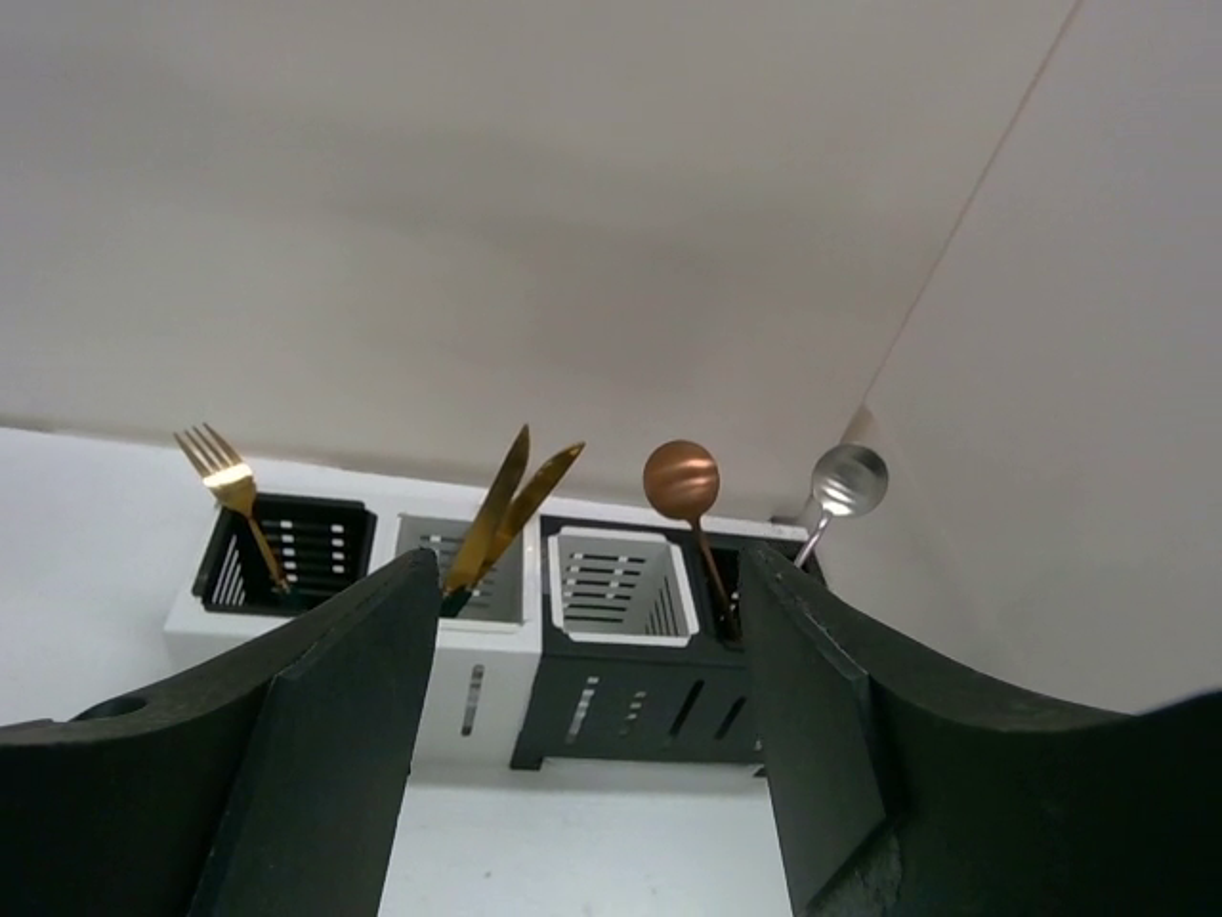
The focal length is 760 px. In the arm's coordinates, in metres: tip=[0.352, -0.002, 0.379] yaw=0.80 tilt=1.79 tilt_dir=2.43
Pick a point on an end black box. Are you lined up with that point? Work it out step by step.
End black box: pixel (287, 551)
Going straight down, the gripper lands: below the image
Error right in the image ~ -0.146 m
Error up in the image ~ 0.226 m
Image right, in the arm's axes = (cos(yaw), sin(yaw)) = (cos(0.80), sin(0.80)) = (0.697, 0.717)
Image up, in the arm's axes = (-sin(yaw), cos(yaw)) = (-0.717, 0.697)
Move = error right * image right + error up * image up = -0.146 * (0.697, 0.717) + 0.226 * (-0.717, 0.697) = (-0.264, 0.053) m
Target = tip + move = (0.352, -0.002) + (-0.264, 0.053) = (0.088, 0.051) m
Distance to move = sqrt((-0.264)**2 + 0.053**2) = 0.269 m
Lined up (within 0.02 m)? 0.269 >= 0.02, so no
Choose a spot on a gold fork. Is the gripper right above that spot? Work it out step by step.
Gold fork: pixel (226, 469)
Going straight down, the gripper lands: below the image
Error right in the image ~ -0.178 m
Error up in the image ~ 0.229 m
Image right, in the arm's axes = (cos(yaw), sin(yaw)) = (cos(0.80), sin(0.80)) = (0.697, 0.717)
Image up, in the arm's axes = (-sin(yaw), cos(yaw)) = (-0.717, 0.697)
Move = error right * image right + error up * image up = -0.178 * (0.697, 0.717) + 0.229 * (-0.717, 0.697) = (-0.288, 0.032) m
Target = tip + move = (0.352, -0.002) + (-0.288, 0.032) = (0.064, 0.030) m
Distance to move = sqrt((-0.288)**2 + 0.032**2) = 0.290 m
Lined up (within 0.02 m)? 0.290 >= 0.02, so no
